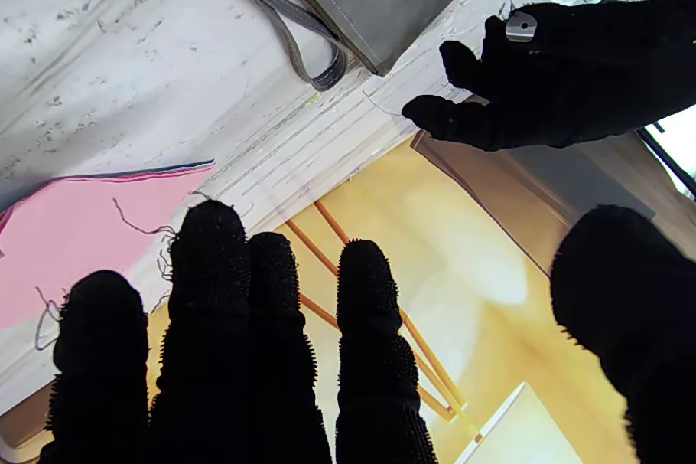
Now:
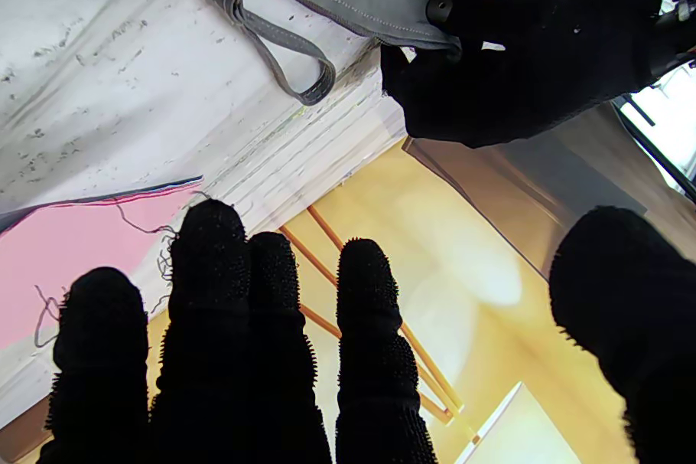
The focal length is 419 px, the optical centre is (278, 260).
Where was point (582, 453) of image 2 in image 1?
[584, 453]
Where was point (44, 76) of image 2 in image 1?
[66, 40]
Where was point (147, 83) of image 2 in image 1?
[165, 56]
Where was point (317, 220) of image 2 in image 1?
[323, 214]
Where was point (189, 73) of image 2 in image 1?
[206, 49]
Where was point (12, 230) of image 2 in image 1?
[27, 201]
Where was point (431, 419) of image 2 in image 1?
[434, 418]
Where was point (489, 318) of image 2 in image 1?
[494, 316]
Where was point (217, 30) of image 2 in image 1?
[237, 5]
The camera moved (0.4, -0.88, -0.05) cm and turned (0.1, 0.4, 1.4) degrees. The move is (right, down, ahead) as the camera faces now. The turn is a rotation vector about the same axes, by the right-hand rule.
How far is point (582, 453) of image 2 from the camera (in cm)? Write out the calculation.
Same point in image 1: (584, 453)
Lens distortion: small
With the camera's turn undone = (584, 453) rotated by (-0.1, -0.4, -1.4) degrees = (584, 445)
Disparity in y = 445 - 453 = -8 px, too small to triangulate
Depth by eye: about 57.3 cm
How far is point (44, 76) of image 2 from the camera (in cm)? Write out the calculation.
Same point in image 1: (66, 40)
Lens distortion: small
With the camera's turn undone = (66, 40) rotated by (-0.1, -0.4, -1.4) degrees = (57, 45)
Disparity in y = 45 - 76 = -31 px
Pixels from centre = 45 - 260 = -215 px
Depth = (focal length * move down - pixels from centre * move ahead) / disparity = (419 * (-0.88) - (-215) * (-0.05)) / (-31) = (-368.72 - 10.75) / (-31) = -379.47 / (-31) = 12.2 cm
